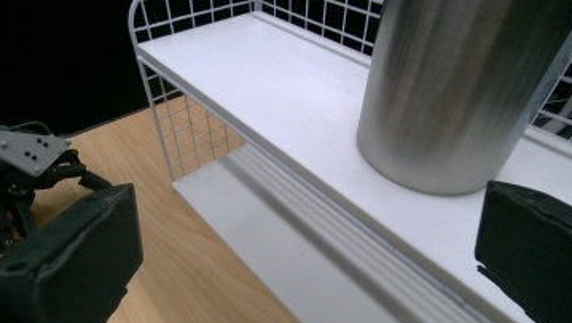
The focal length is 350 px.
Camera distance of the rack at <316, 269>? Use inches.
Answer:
About 14.2 in from the camera.
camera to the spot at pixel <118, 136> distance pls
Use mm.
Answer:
I'd say 544 mm.
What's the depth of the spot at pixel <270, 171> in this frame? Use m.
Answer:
0.469 m.
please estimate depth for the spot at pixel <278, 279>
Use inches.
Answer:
Close to 13.9 in.
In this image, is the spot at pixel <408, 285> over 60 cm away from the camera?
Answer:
No
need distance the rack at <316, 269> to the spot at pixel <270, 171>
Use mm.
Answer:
The distance is about 157 mm.
